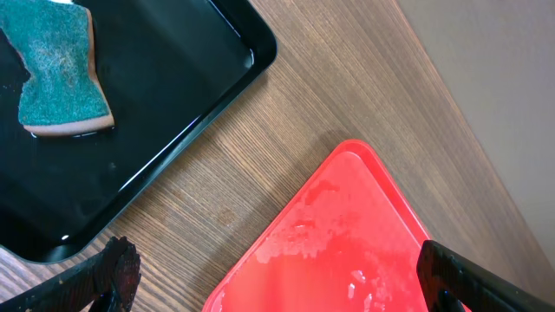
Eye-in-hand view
1. In the approach direction, what's the distance between the fingertips and the smaller tray located at (192, 87)?
~20.7 centimetres
2. The smaller tray located at (192, 87) - right of the hand or not?
no
3. distance gripper fingertips→the sponge located at (56, 82)?
~20.6 centimetres
4. Wrist camera view: which way, up or down, to aim the gripper at the smaller tray located at (192, 87)?
up
